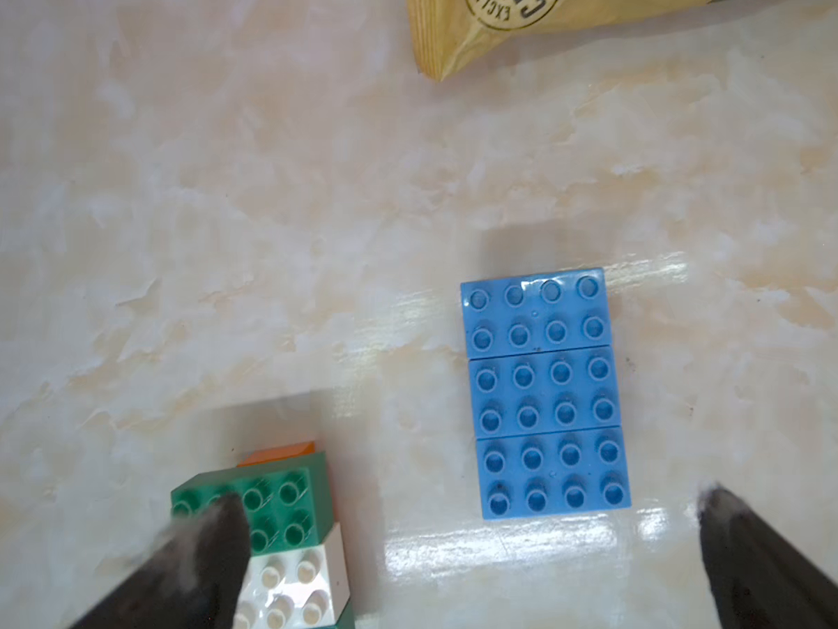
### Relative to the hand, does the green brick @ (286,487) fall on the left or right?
Left.

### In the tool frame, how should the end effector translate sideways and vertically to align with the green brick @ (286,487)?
You'd move 3.2 inches left and 3.5 inches down.

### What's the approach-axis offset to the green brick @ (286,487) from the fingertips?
Around 3.1 inches to go.

